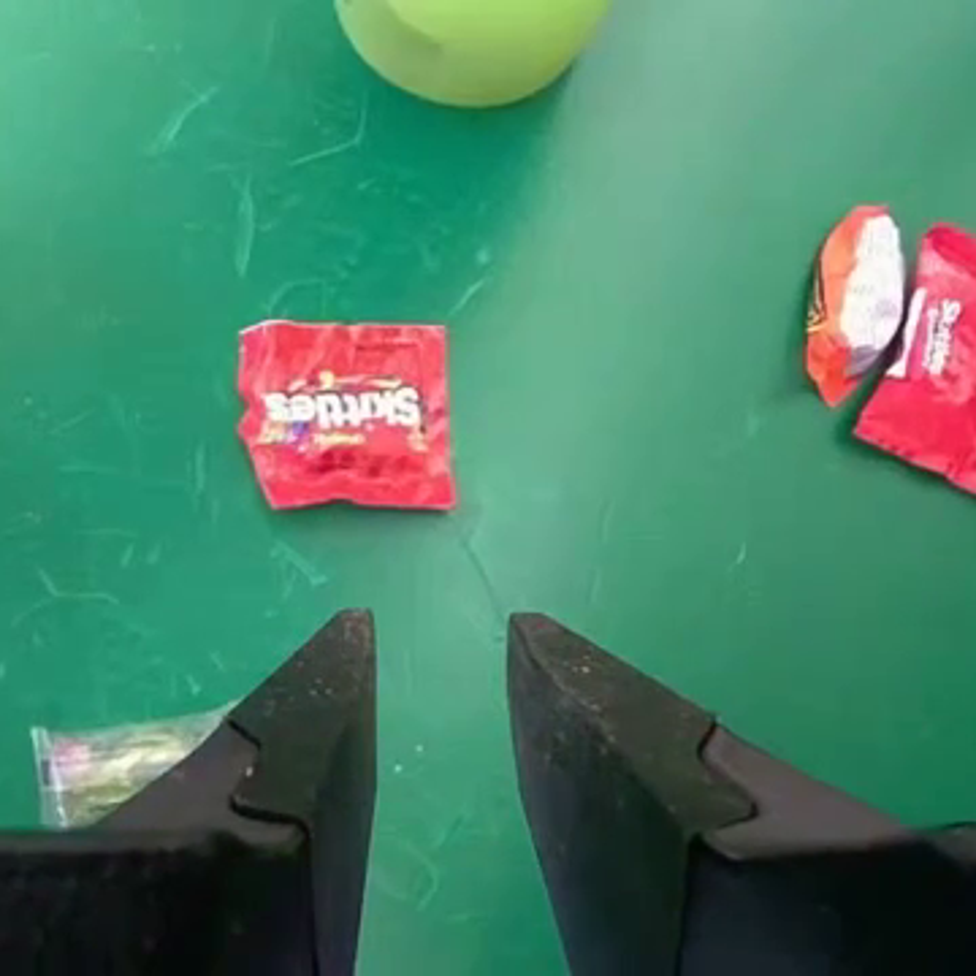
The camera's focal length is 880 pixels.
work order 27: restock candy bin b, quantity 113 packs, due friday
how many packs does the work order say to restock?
the work order says to restock 113 packs.

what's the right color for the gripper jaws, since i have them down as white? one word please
black

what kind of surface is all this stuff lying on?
it's a smooth green surface with lots of light scuffs and scratches.

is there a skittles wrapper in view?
yes, there is

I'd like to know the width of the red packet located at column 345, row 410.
My estimate is 0.076 m.

